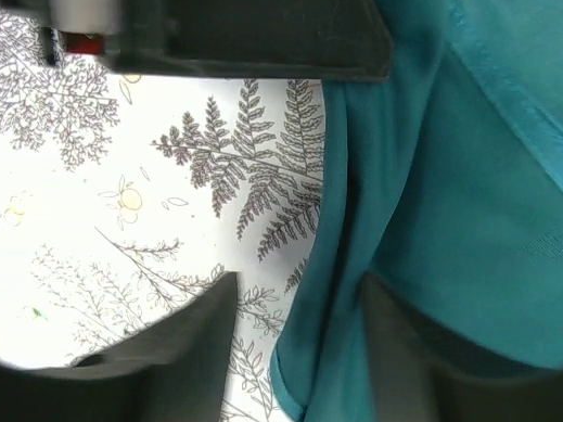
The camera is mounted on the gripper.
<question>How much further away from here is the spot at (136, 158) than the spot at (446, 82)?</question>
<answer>~4.1 cm</answer>
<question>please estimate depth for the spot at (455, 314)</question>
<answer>~16.3 cm</answer>
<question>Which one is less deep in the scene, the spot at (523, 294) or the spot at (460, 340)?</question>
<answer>the spot at (460, 340)</answer>
